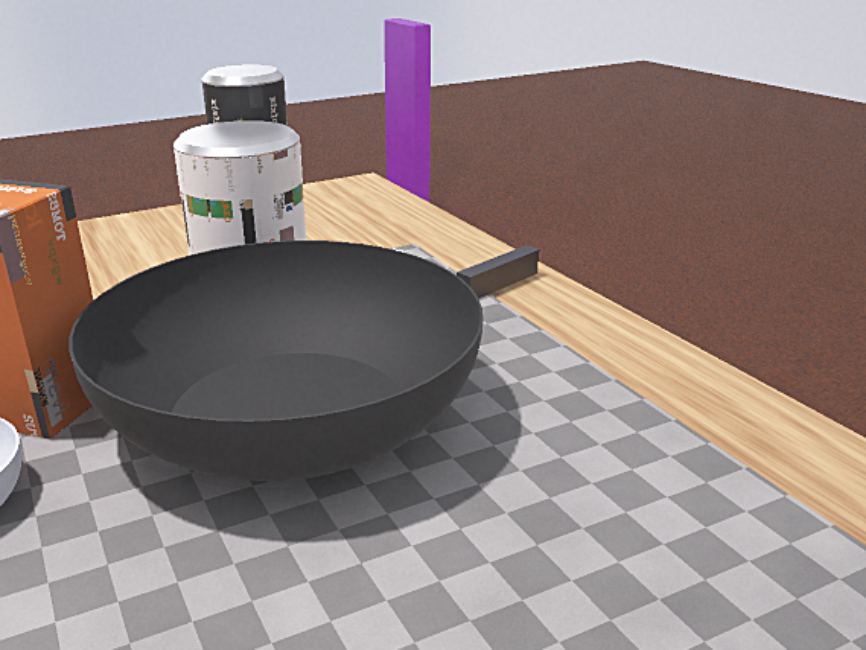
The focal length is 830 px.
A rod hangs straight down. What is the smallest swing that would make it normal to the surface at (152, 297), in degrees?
about 75°
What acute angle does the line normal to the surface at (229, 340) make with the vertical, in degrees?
about 39°
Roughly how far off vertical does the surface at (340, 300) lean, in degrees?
about 37°
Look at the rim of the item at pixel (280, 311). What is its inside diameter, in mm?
about 190 mm
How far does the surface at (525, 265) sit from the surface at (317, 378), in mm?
about 191 mm
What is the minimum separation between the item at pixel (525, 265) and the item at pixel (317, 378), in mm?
about 76 mm
